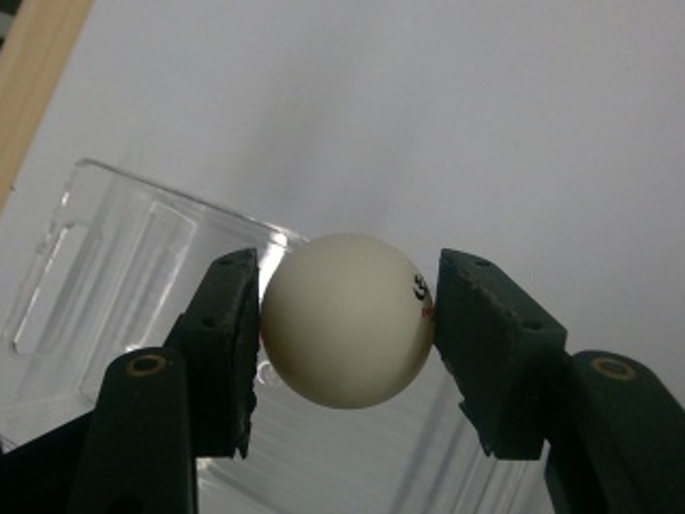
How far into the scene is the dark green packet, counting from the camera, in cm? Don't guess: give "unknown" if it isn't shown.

unknown

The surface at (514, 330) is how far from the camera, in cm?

7.3 centimeters

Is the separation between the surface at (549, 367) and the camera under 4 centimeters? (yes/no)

No

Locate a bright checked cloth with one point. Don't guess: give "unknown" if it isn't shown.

unknown

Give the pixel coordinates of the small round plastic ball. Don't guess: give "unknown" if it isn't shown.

(347, 320)

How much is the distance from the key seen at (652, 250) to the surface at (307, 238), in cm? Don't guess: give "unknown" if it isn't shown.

unknown

